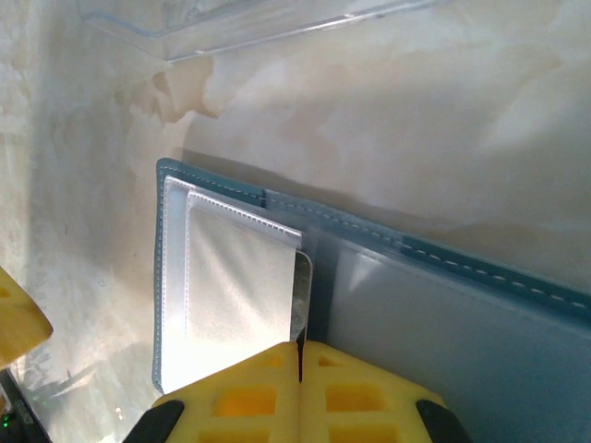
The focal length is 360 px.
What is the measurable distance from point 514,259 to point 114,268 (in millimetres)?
183

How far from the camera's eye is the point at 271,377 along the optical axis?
7.2cm

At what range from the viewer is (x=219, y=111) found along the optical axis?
0.122 meters

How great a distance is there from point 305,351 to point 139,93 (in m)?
0.131

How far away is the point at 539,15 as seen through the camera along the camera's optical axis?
0.063 m

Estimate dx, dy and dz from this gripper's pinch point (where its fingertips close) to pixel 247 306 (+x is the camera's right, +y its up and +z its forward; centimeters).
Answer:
(-1.6, 1.0, 2.2)

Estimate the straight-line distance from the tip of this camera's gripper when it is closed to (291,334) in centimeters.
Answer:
1.0

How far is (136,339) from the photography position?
0.180 metres

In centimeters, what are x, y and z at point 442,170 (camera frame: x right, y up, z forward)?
(3.1, 1.2, 7.6)

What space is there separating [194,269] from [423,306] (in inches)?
3.36

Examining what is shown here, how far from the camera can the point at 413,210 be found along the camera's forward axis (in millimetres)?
81

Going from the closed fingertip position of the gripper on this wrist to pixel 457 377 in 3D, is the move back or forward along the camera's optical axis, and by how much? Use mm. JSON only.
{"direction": "back", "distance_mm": 18}

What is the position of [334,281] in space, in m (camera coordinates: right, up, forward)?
(0.010, -0.014, 0.093)

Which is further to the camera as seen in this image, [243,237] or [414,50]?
[243,237]

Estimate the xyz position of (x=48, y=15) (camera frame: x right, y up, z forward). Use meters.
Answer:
(-0.149, 0.127, 0.217)

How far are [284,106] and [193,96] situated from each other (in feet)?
0.149

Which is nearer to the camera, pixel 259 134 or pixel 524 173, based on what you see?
pixel 524 173

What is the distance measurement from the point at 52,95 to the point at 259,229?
0.203 meters

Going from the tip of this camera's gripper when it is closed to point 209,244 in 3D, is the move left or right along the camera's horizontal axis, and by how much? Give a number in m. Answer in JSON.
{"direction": "left", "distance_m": 0.030}

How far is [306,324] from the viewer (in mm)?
97

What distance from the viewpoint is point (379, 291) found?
85 mm

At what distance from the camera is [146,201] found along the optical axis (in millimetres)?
160

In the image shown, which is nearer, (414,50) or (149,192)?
(414,50)

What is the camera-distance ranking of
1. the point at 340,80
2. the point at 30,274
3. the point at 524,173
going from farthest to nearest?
1. the point at 30,274
2. the point at 340,80
3. the point at 524,173

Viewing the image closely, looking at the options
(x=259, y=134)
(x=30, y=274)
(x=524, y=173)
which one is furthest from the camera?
(x=30, y=274)

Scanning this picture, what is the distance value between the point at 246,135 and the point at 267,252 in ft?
0.125

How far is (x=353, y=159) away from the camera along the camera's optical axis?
9.0 centimetres
